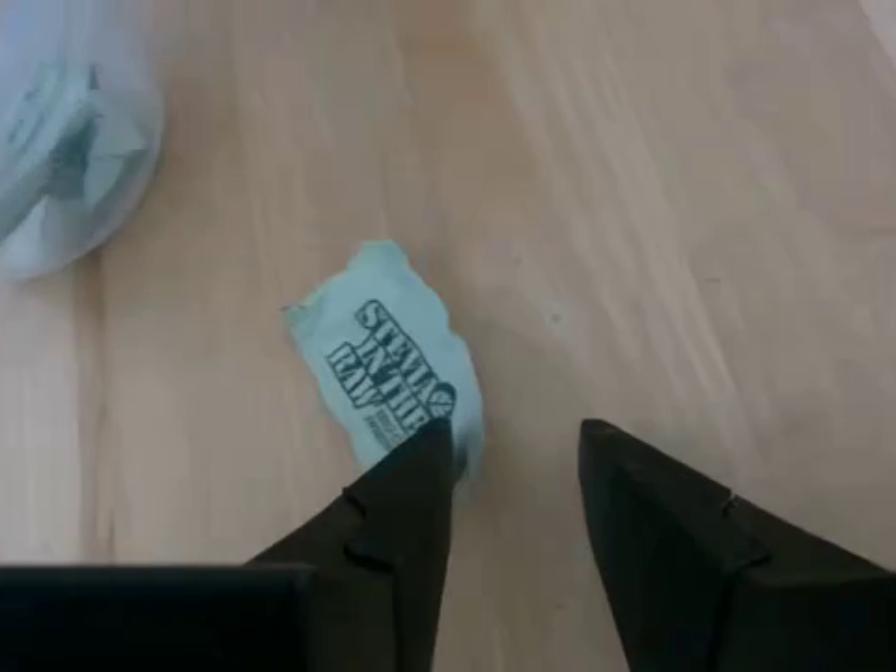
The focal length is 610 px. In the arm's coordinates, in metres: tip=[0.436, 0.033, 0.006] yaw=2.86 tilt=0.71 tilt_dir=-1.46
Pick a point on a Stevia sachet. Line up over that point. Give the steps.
Stevia sachet: pixel (389, 378)
Spot straight below the gripper: (526, 452)
Offset right in the picture ≈ -0.028 m
Offset up in the picture ≈ 0.016 m
Picture right, in the arm's axes = (cos(yaw), sin(yaw)) = (cos(2.86), sin(2.86)) = (-0.961, 0.278)
Picture up, in the arm's axes = (-sin(yaw), cos(yaw)) = (-0.278, -0.961)
Move = offset right * picture right + offset up * picture up = -0.028 * (-0.961, 0.278) + 0.016 * (-0.278, -0.961) = (0.022, -0.023) m
Target = tip + move = (0.436, 0.033) + (0.022, -0.023) = (0.458, 0.010) m
Length of the move = sqrt(0.022^2 + (-0.023)^2) = 0.032 m
Lined up before moving (within 0.02 m)? 0.032 >= 0.02, so no
